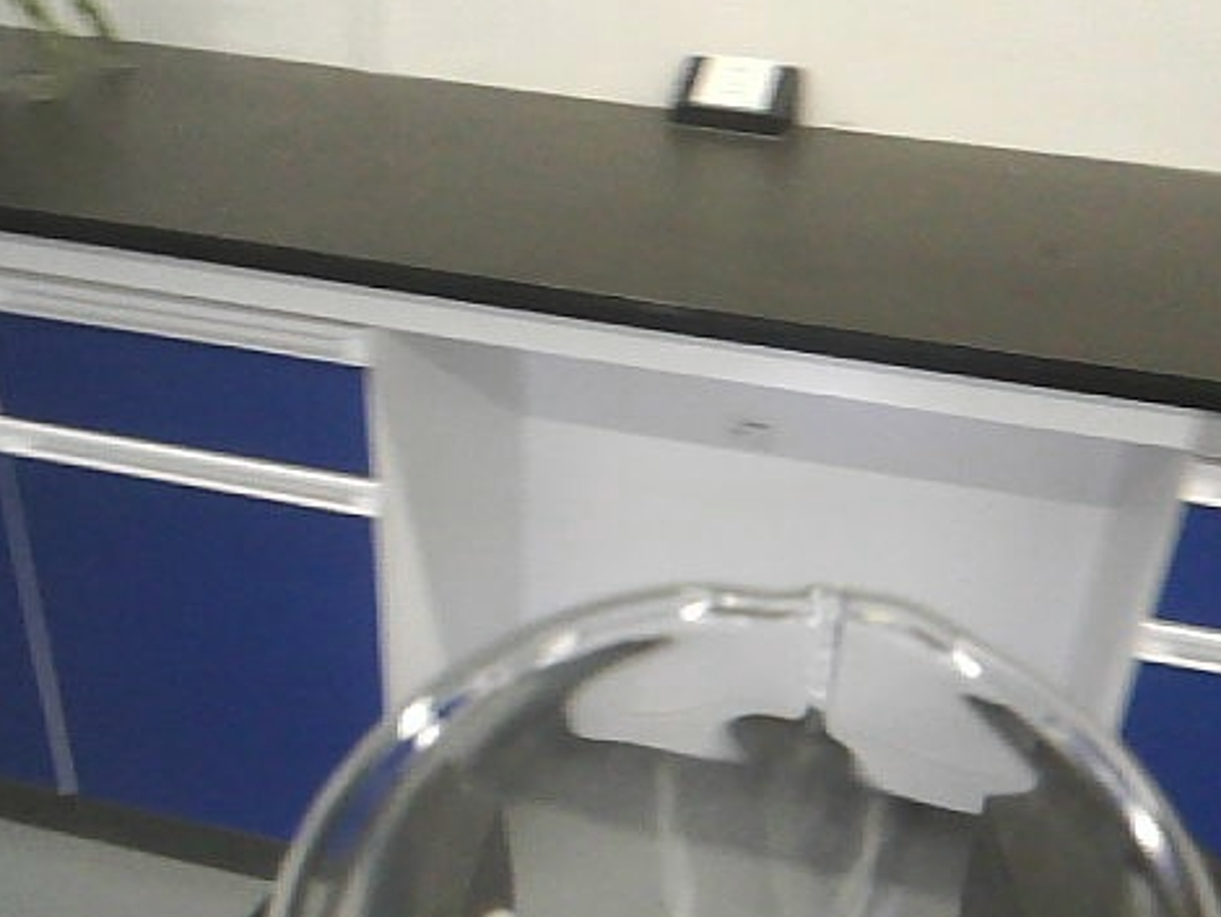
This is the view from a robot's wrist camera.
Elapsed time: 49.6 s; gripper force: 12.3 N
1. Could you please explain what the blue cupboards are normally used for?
They are normally used for storing things such as supplies and equipment.
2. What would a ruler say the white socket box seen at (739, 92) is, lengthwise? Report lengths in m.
0.15 m
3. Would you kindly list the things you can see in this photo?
There is a dark countertop, blue cabinets with pale trim, a small black-and-white object by the wall, a clear rounded object, part of a green plant, and some grey floor.
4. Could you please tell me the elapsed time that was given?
49.6 s
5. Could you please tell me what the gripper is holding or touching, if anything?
No gripper fingers are clearly visible, so it's unclear whether the clear, rounded object at the bottom is being held.
